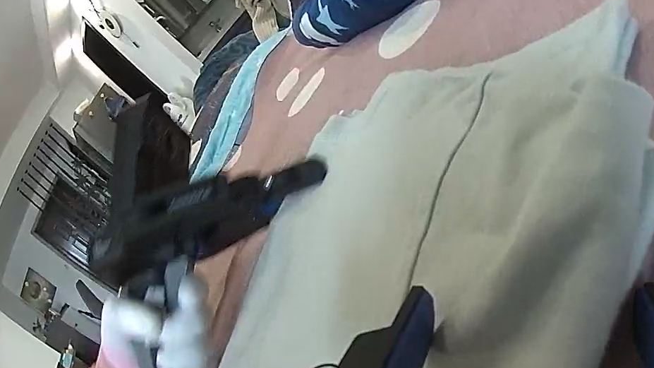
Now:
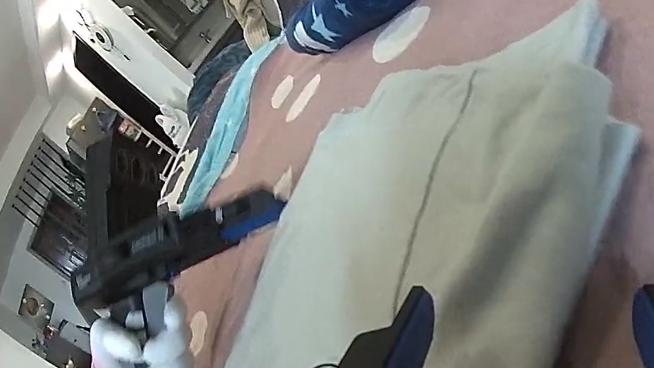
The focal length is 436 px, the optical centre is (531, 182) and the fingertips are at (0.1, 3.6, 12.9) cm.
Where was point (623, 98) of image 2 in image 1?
out of view
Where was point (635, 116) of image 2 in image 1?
out of view
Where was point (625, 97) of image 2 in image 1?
out of view
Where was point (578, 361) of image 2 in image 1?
out of view
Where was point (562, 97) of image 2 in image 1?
[596, 113]
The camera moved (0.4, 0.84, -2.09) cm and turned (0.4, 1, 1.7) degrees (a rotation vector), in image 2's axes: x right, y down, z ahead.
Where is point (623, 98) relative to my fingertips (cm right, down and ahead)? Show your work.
Match in image 1: out of view, so can't triangulate
Depth ~ 16.1 cm
Right of the camera = (x - centre x) * depth / focal length = (623 - 531) * 16.1 / 436 = 3.4 cm
Down from the camera = (y - centre y) * depth / focal length = (98 - 182) * 16.1 / 436 = -3.1 cm
From the fingertips = (right, down, depth) - fingertips = (3.4, -3.1, 16.1) - (0.1, 3.6, 12.9) = (3.3, -6.7, 3.2) cm
Would the fingertips close on that exact spot? no
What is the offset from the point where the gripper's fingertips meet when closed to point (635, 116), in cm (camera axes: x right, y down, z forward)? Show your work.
Match in image 1: out of view, so can't triangulate
Depth ~ 15.2 cm
Right of the camera = (x - centre x) * depth / focal length = (635 - 531) * 15.2 / 436 = 3.6 cm
Down from the camera = (y - centre y) * depth / focal length = (116 - 182) * 15.2 / 436 = -2.3 cm
From the fingertips = (right, down, depth) - fingertips = (3.6, -2.3, 15.2) - (0.1, 3.6, 12.9) = (3.5, -5.9, 2.3) cm
Would the fingertips close on that exact spot? no
